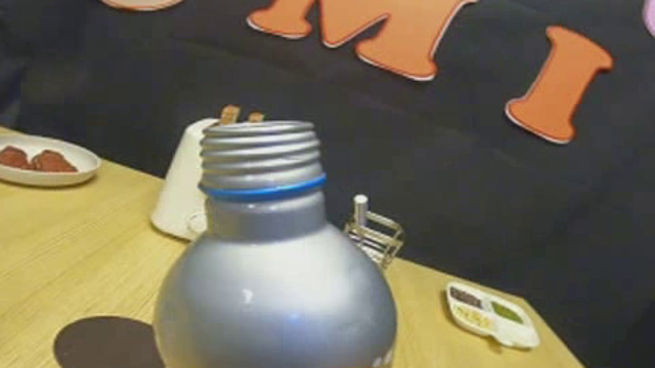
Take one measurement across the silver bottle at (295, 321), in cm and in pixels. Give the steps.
Real size ~ 6.1 cm
Endpoints: (158, 299), (395, 337)
Size in the image = sqrt((395 - 158)**2 + (337 - 299)**2) = 240 px
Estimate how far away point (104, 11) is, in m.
0.791
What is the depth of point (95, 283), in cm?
39.9
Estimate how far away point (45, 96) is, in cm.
86.8
